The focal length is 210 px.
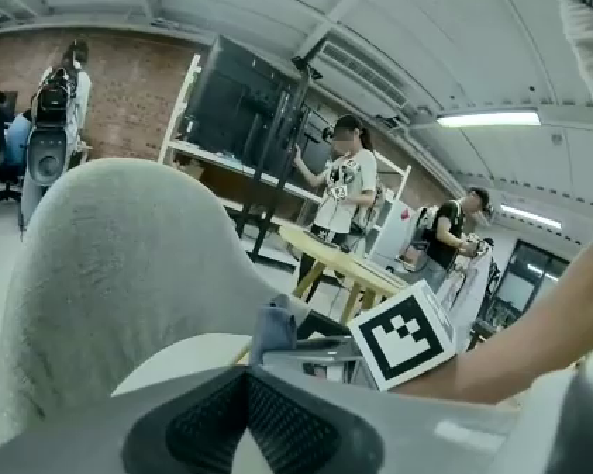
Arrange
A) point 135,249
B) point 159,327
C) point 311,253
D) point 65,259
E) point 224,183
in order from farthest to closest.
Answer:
point 224,183
point 311,253
point 159,327
point 135,249
point 65,259

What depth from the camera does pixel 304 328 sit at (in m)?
0.404

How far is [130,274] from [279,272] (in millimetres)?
2384

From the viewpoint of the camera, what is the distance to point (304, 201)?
3.009 meters

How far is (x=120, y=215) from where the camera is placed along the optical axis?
159 mm

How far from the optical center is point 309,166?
1704mm

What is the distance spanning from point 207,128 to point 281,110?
0.479 m

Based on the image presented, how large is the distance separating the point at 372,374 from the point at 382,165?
3094 millimetres

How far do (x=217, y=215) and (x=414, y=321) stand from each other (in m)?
0.274

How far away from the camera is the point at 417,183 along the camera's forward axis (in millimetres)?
3721

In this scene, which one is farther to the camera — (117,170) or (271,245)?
(271,245)

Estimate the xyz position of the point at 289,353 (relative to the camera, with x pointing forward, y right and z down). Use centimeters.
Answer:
(22.1, -0.3, 13.2)

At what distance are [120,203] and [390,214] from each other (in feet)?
10.205

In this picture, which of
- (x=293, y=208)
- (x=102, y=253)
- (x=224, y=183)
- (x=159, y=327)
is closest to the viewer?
(x=102, y=253)

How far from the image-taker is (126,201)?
0.164m

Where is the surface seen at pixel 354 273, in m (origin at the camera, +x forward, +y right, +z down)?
(0.485, 0.132, 0.081)

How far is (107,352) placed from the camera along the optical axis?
0.147 metres

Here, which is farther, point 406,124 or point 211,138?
point 406,124

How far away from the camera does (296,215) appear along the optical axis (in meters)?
3.074

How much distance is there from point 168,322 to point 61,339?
0.174 meters

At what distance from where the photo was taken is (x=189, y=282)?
0.275 metres

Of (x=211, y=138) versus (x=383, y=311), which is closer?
(x=383, y=311)

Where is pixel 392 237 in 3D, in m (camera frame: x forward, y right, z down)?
(3.045, 1.366, -0.015)
